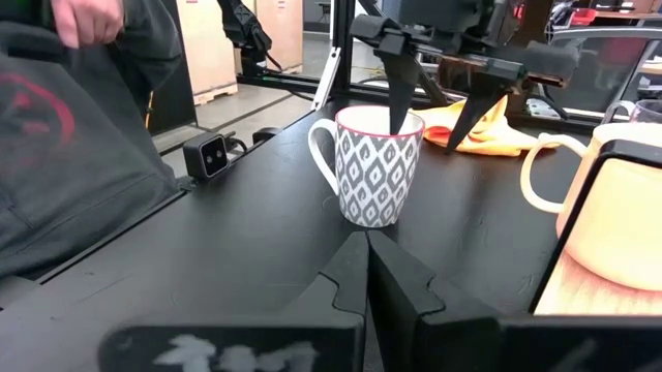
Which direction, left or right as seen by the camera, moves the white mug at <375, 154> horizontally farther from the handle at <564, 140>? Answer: left
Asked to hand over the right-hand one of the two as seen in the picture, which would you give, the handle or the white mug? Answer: the handle
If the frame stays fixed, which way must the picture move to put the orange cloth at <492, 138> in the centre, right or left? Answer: left
